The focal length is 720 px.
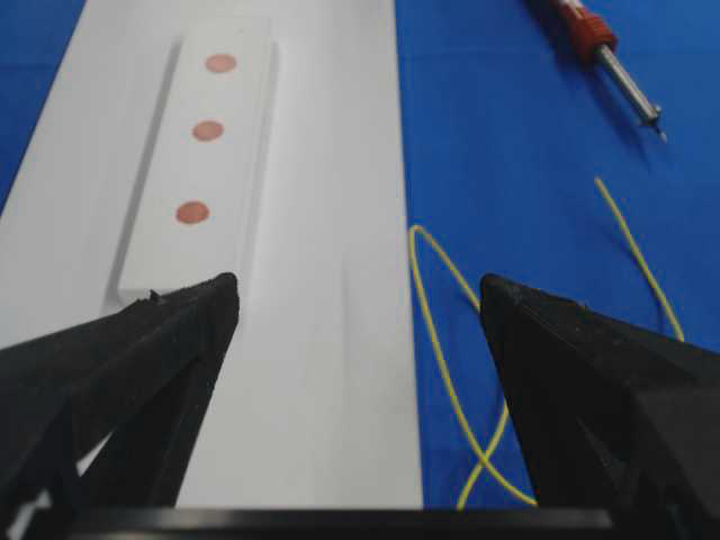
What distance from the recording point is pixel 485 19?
512 millimetres

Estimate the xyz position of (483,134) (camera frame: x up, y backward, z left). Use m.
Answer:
(0.080, -0.438, -0.083)

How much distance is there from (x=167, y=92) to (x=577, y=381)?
0.40m

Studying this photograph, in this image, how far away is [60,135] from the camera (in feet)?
1.42

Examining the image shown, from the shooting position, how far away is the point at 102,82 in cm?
46.4

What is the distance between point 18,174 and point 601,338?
386mm

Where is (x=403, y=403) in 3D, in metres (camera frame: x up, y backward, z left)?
(-0.062, -0.319, -0.025)

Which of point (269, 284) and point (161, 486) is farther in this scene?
point (269, 284)

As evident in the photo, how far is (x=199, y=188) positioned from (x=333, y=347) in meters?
0.11

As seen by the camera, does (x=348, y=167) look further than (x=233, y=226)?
Yes

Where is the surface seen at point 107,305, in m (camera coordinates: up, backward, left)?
(-0.020, -0.352, 0.118)

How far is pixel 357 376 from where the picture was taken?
32.8 cm

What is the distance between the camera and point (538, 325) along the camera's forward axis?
0.12 metres

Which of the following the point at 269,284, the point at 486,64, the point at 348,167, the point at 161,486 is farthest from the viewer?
the point at 486,64

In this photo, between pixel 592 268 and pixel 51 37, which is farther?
pixel 51 37

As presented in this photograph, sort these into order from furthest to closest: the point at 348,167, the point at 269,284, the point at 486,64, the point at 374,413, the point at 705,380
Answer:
the point at 486,64 > the point at 348,167 > the point at 269,284 > the point at 374,413 > the point at 705,380

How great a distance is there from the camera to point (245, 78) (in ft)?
1.43

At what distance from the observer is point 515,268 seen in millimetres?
375

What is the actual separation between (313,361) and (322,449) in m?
0.04

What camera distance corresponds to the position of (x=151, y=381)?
10.5 centimetres

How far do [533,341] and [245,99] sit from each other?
337 millimetres

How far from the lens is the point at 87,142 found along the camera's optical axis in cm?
42.7

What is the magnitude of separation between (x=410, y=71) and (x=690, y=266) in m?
0.21
